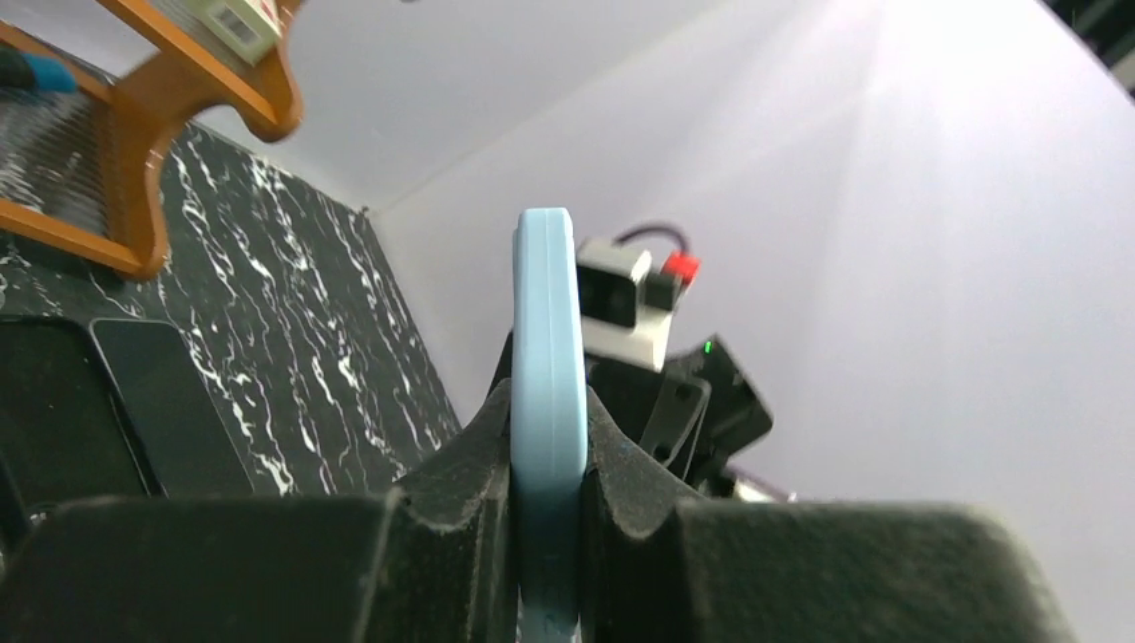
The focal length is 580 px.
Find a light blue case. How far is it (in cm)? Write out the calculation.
Location: (549, 389)
Edge pixels: (510, 426), (585, 424)
Span in the image = √((585 - 510)² + (426 - 424)²) = 75 px
Physical span ≈ 1.3 cm
Depth = focal length · physical span / span in the image = 580 · 1.3 / 75 = 10.1 cm
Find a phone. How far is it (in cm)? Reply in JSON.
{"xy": [176, 422], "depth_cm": 38.0}
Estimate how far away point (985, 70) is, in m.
0.74
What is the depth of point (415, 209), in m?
0.96
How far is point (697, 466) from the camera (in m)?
0.38
